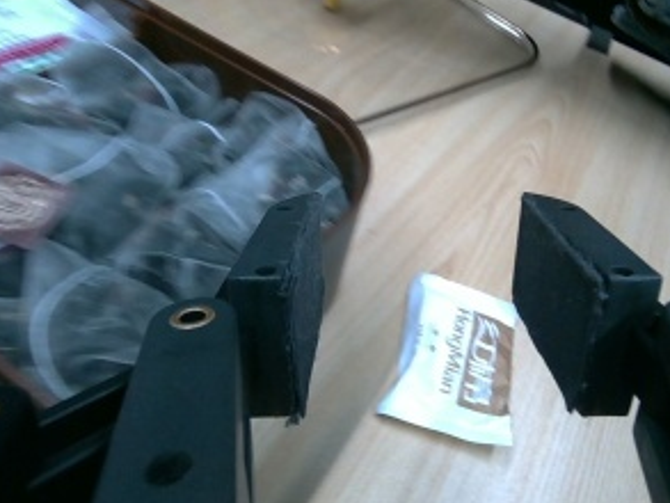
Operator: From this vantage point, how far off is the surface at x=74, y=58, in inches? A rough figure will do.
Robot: 7 in.
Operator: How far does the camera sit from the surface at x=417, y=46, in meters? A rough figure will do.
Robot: 0.35 m.
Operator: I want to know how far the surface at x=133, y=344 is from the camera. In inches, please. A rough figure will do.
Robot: 5 in.
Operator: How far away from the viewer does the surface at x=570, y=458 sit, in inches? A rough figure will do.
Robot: 7 in.
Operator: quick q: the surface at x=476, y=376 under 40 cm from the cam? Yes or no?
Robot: Yes.
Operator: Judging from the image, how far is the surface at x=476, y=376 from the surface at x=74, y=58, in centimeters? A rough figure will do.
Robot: 19 cm.
